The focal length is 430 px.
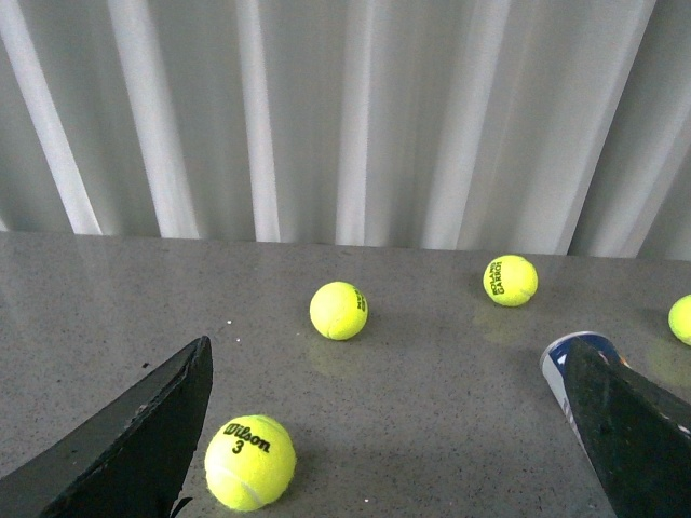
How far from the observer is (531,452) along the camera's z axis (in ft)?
1.298

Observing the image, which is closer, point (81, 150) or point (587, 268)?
point (81, 150)

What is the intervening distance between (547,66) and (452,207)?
9.07 inches

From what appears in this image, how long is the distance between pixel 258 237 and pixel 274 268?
0.328ft

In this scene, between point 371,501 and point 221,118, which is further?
point 221,118

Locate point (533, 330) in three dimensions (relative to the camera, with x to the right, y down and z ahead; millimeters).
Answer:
(243, 84, 553)

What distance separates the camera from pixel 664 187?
66.5cm

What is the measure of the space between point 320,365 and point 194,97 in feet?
1.352

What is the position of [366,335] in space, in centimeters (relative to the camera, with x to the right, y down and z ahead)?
(2.6, 8.5, 52.6)

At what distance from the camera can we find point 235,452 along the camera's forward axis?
312 mm

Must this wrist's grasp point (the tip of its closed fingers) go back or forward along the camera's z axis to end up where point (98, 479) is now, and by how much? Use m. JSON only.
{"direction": "back", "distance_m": 0.041}

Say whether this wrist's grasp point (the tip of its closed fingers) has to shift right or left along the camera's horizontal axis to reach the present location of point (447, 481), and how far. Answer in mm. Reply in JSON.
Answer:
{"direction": "right", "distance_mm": 79}

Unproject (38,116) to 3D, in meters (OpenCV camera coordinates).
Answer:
(-0.425, -0.207, 0.591)

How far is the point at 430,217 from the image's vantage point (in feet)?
2.286

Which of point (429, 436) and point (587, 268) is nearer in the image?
point (429, 436)

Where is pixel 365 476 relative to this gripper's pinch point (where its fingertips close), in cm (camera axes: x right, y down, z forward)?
(0.8, 15.9, 26.5)

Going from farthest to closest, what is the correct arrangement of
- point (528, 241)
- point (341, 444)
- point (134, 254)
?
point (528, 241) > point (134, 254) > point (341, 444)

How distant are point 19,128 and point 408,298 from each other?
2.030 ft

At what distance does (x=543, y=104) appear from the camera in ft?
2.010

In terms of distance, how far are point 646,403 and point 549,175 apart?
662 millimetres

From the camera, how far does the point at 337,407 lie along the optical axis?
1.404 ft

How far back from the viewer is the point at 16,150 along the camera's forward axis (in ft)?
2.134

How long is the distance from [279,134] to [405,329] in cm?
32.1

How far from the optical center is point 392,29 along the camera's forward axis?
53.7 cm

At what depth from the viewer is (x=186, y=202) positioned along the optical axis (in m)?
0.668

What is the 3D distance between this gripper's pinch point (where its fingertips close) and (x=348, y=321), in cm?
38.2

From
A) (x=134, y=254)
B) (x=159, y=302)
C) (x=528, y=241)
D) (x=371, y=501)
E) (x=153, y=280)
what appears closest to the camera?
(x=371, y=501)
